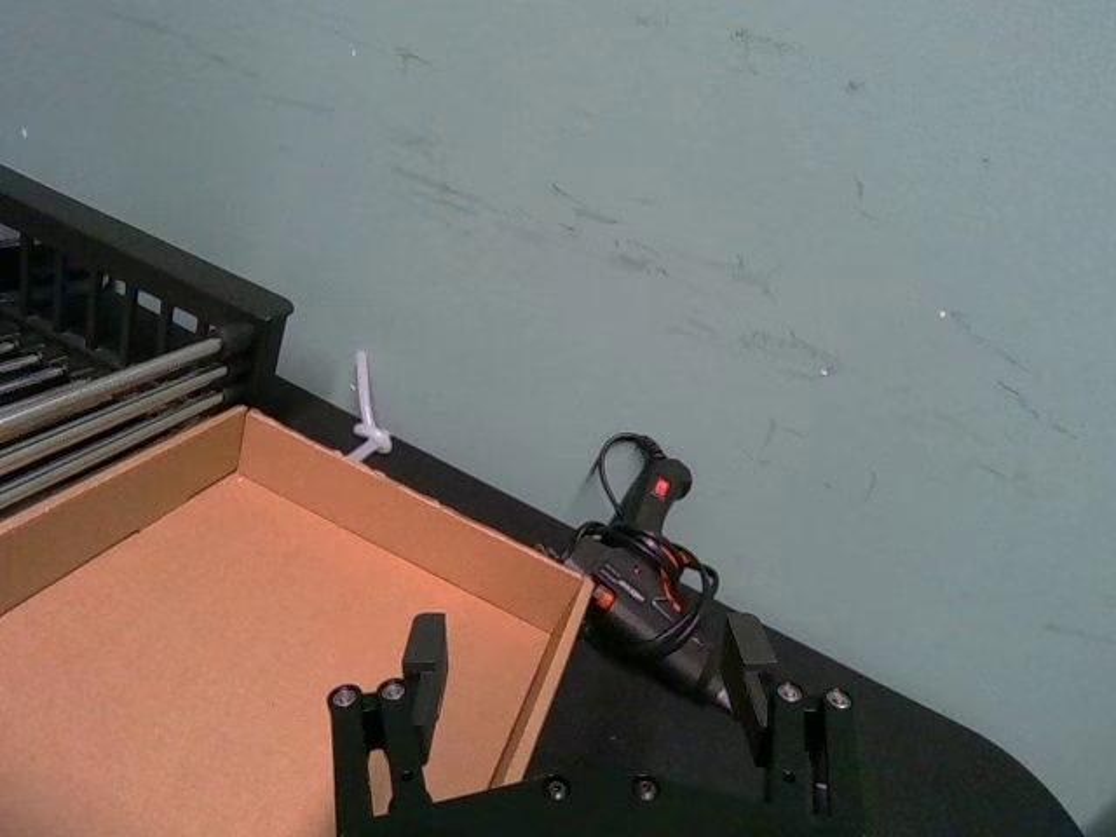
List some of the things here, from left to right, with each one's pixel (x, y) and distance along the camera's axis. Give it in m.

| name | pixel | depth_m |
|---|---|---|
| black conveyor rack | [115, 337] | 0.385 |
| cardboard box | [178, 623] | 0.273 |

